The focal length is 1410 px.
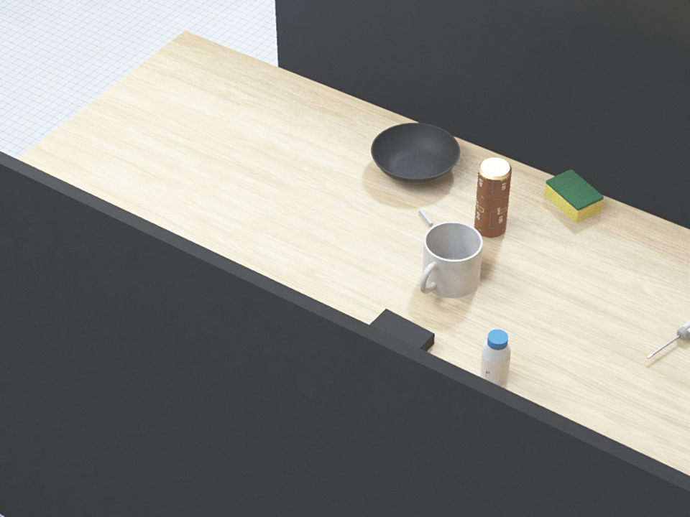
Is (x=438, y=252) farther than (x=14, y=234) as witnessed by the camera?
Yes

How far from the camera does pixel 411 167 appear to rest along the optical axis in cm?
244.2

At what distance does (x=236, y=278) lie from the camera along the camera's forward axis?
68.68 inches

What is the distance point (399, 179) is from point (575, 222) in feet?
0.994

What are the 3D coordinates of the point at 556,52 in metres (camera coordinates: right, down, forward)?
(0.402, -0.391, 2.671)

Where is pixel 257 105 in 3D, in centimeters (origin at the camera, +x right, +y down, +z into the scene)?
(-16.0, -28.1, 258.1)

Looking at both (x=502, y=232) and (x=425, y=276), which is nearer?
(x=425, y=276)

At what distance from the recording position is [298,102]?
258.6 centimetres

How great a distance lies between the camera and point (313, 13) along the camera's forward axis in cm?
297.9

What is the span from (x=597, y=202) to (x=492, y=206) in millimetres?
197

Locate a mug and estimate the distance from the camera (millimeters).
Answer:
(451, 248), 2261 millimeters

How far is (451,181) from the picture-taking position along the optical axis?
2.421m

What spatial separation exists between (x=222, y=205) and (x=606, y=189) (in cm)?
84.4

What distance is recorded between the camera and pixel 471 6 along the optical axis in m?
2.722

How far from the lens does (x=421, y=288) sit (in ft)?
7.130

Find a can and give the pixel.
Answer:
(492, 197)

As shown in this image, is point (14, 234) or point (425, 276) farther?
point (425, 276)

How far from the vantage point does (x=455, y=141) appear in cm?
243.4

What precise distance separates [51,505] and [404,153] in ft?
2.893
